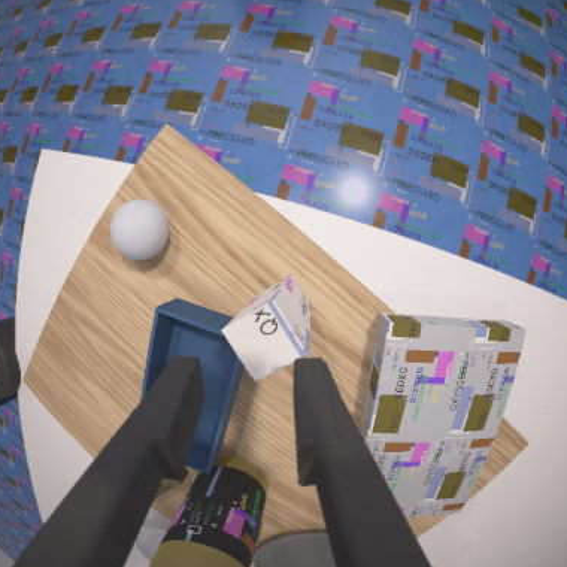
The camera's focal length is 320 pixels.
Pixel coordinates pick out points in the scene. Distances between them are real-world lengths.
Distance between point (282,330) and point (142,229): 0.123 m
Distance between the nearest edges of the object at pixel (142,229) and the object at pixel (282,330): 0.074 m
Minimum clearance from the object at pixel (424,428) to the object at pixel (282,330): 0.049 m
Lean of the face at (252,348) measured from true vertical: 90 degrees
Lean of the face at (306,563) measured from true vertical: 90 degrees
